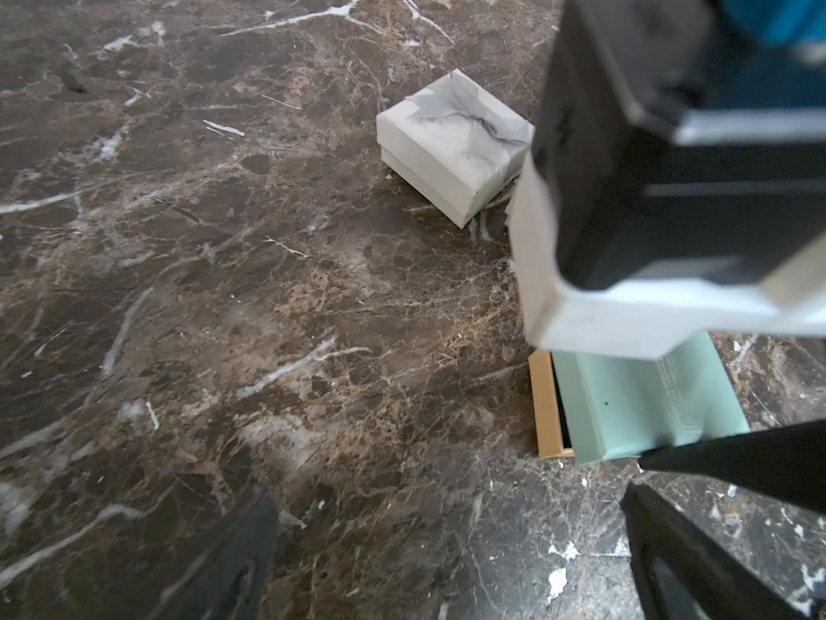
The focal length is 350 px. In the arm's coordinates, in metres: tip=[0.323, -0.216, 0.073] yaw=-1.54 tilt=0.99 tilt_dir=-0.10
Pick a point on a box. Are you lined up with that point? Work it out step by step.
Box: at (455, 138)
Where the gripper would land if it went straight down: (422, 508)
Error right in the picture ≈ 0.008 m
Error up in the picture ≈ 0.173 m
Picture right, in the arm's axes = (cos(yaw), sin(yaw)) = (cos(-1.54), sin(-1.54)) = (0.031, -1.000)
Picture up, in the arm's axes = (-sin(yaw), cos(yaw)) = (1.000, 0.031)
Move = error right × picture right + error up × picture up = 0.008 × (0.031, -1.000) + 0.173 × (1.000, 0.031) = (0.173, -0.003) m
Goal = tip + move = (0.323, -0.216) + (0.173, -0.003) = (0.496, -0.219) m
Distance to move = √(0.173² + (-0.003)²) = 0.173 m
Lined up (within 0.02 m)? 0.173 ≥ 0.02, so no
